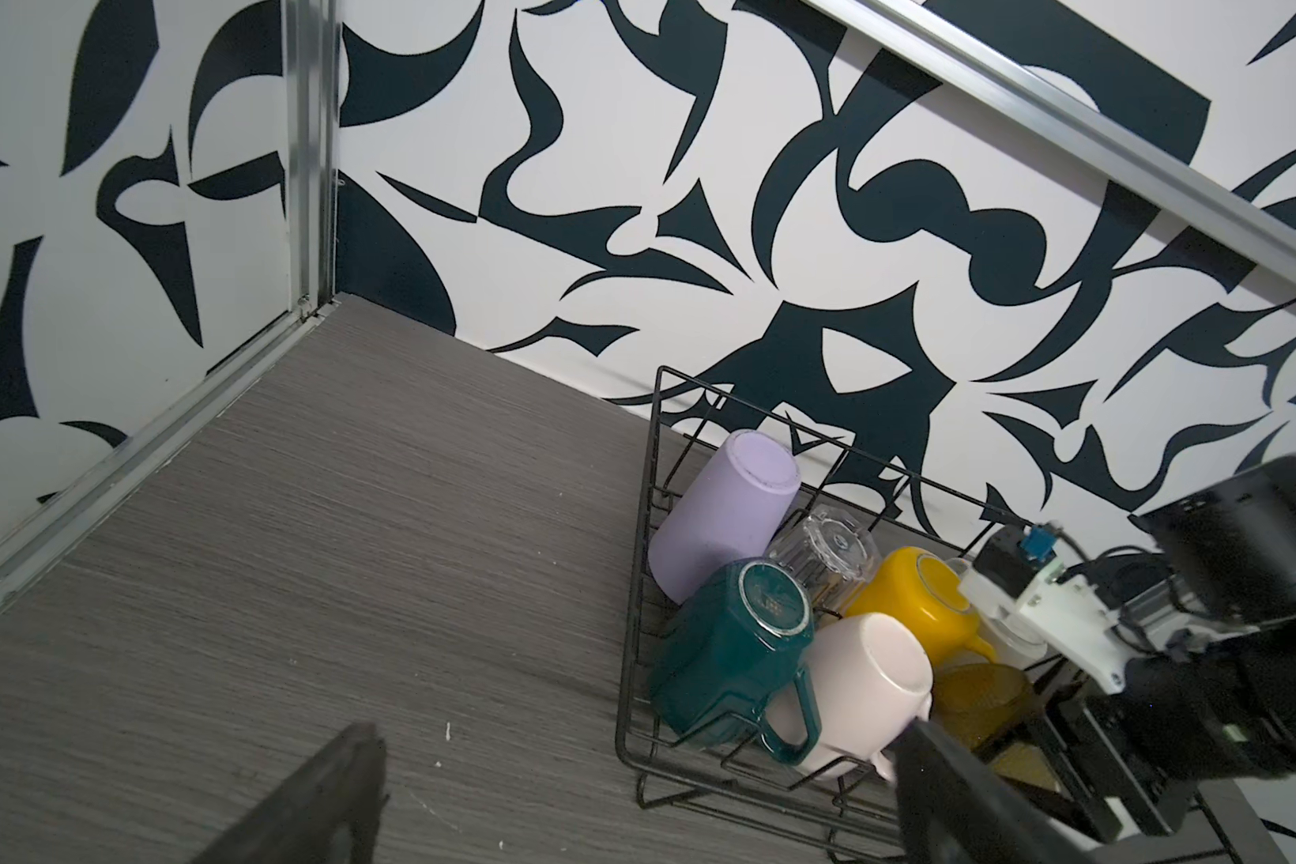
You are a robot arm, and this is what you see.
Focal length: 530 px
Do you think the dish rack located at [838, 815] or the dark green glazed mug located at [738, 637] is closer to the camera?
The dark green glazed mug
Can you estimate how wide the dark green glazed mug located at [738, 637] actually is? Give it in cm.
9.1 centimeters
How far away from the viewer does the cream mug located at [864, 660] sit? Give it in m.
0.327 meters
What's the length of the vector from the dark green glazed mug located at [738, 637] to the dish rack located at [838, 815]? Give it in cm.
18.8 centimeters
